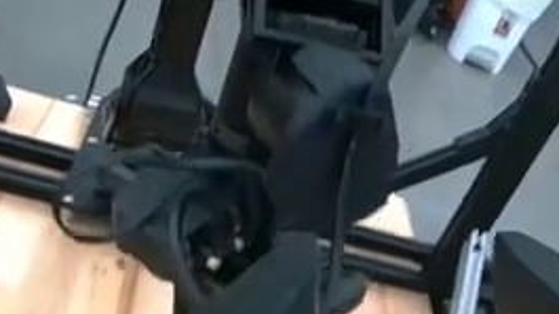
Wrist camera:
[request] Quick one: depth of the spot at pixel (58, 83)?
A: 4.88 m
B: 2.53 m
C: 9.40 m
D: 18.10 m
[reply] B
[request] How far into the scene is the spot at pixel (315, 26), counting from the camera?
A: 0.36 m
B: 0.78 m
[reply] A
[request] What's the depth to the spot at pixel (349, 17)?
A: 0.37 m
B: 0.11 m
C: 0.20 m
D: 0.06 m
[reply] A
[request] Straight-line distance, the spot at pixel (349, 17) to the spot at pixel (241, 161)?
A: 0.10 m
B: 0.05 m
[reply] A
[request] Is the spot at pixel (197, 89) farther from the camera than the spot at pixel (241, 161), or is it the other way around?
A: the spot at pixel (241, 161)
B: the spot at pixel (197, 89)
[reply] B
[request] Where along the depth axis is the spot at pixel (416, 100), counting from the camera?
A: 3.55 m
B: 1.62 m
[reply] A
